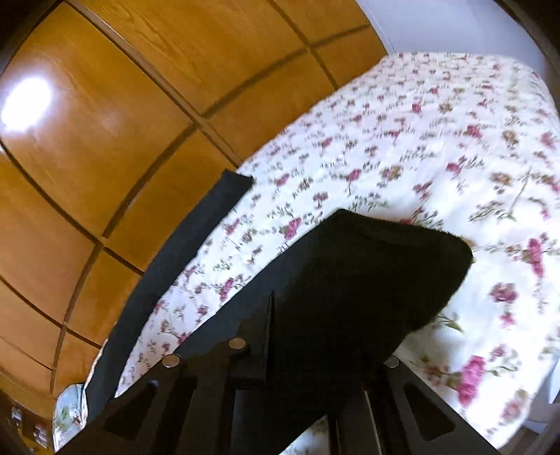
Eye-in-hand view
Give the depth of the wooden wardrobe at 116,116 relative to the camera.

That's 31 cm.

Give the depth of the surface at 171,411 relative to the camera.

That's 4 cm.

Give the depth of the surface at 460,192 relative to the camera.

That's 14 cm.

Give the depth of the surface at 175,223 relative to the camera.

That's 50 cm.

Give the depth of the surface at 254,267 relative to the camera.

That's 25 cm.

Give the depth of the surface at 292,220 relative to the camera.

That's 26 cm.

